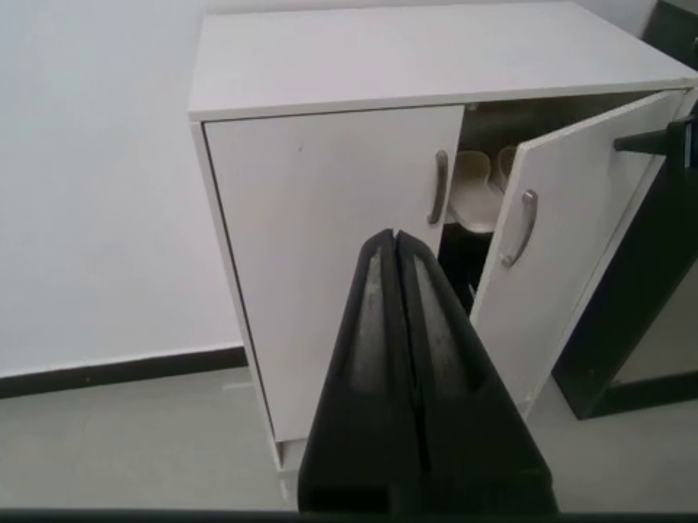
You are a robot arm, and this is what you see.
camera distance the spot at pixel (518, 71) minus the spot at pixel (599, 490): -51cm
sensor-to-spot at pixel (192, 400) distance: 111cm
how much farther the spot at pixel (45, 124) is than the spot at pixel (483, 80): 23cm
